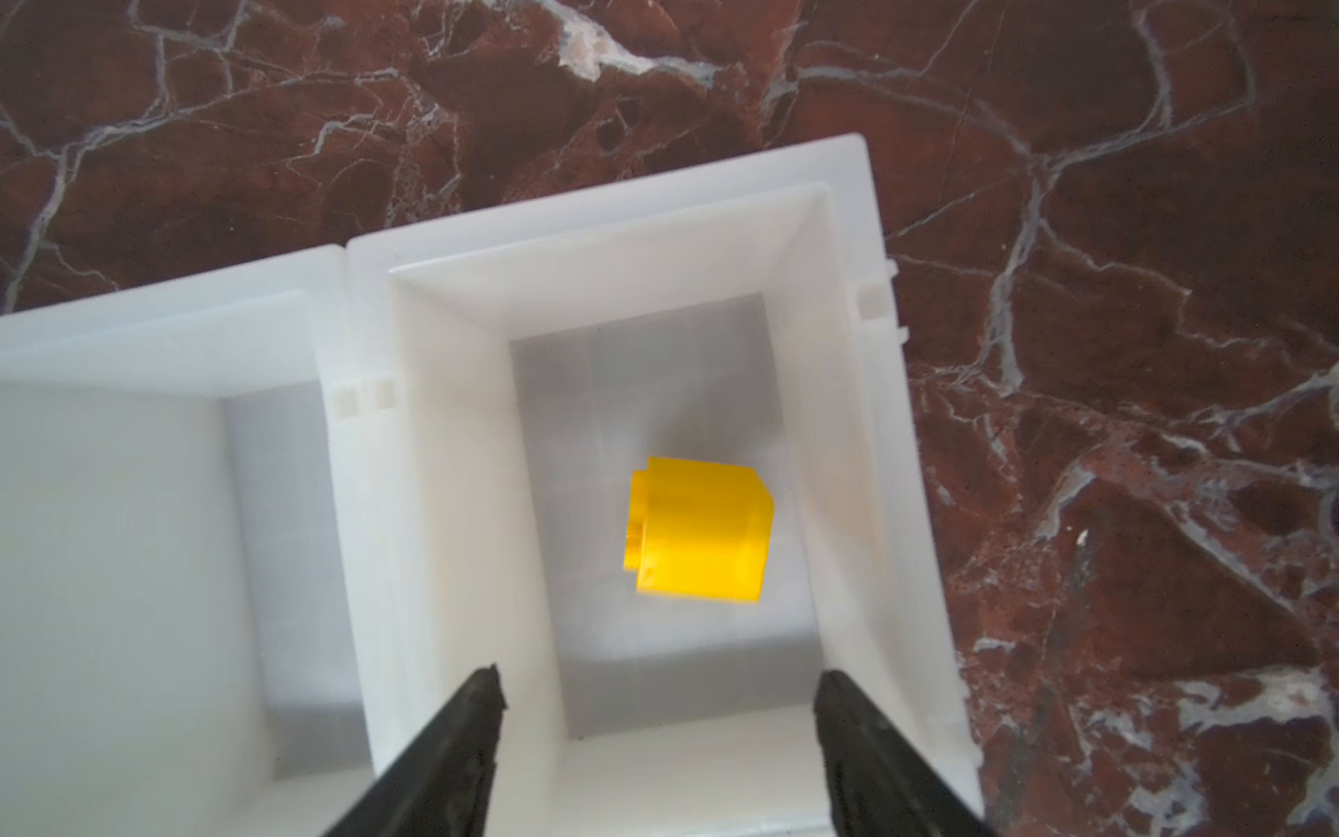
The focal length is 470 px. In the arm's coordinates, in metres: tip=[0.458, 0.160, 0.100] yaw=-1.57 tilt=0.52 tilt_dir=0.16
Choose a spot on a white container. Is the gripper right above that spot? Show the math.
White container: pixel (397, 321)
Spot straight below the gripper: (670, 573)
Gap right in the image ≈ -0.059 m
Gap up in the image ≈ 0.073 m
Image right, in the arm's axes = (cos(yaw), sin(yaw)) = (cos(-1.57), sin(-1.57)) = (0.001, -1.000)
Image up, in the arm's axes = (-sin(yaw), cos(yaw)) = (1.000, 0.001)
Move = gap right · image right + gap up · image up = -0.059 · (0.001, -1.000) + 0.073 · (1.000, 0.001) = (0.073, 0.059) m
New position = tip + move = (0.458, 0.160) + (0.073, 0.059) = (0.531, 0.219) m
Length of the move = √(0.073² + 0.059²) = 0.094 m
Lined up (within 0.02 m)? 0.094 ≥ 0.02, so no
